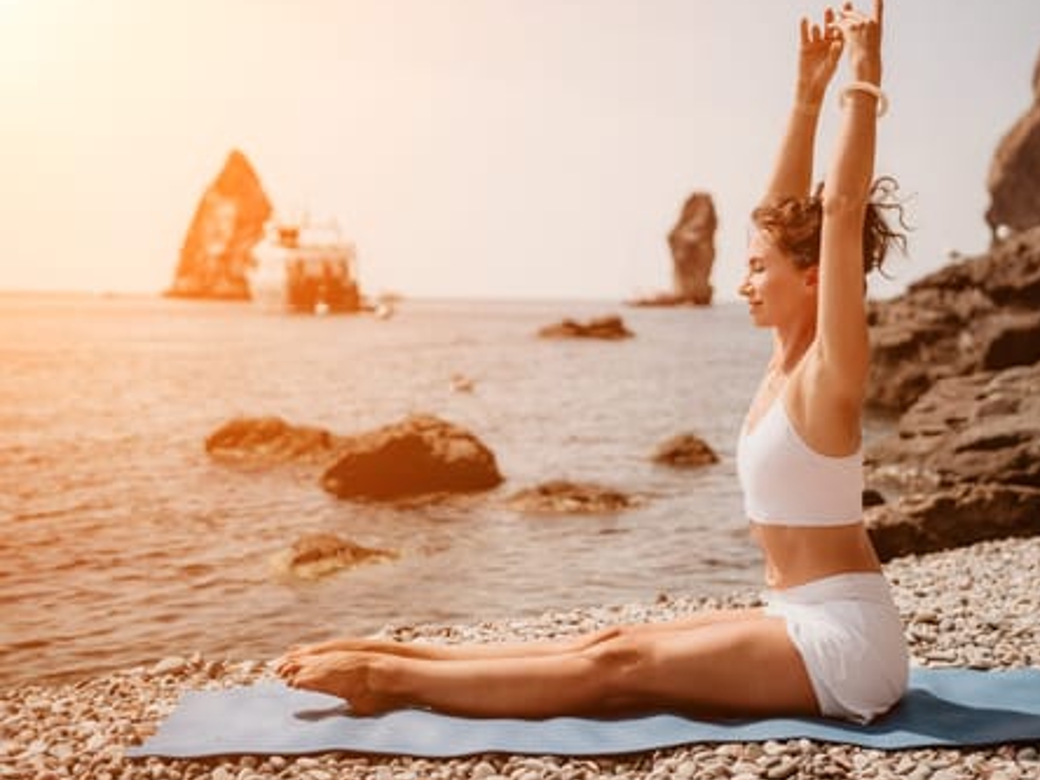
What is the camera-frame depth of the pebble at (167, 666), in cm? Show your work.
Edge pixels: (153, 667), (186, 663)
Physical size parallel to the image plane: about 21.6 cm
Apparent size = sqrt((186 - 153)^2 + (667 - 663)^2) = 33 px
Focal length: about 1090 px
Depth = focal length * physical size / apparent size = 1090 * 21.6 / 33 = 713.5 cm
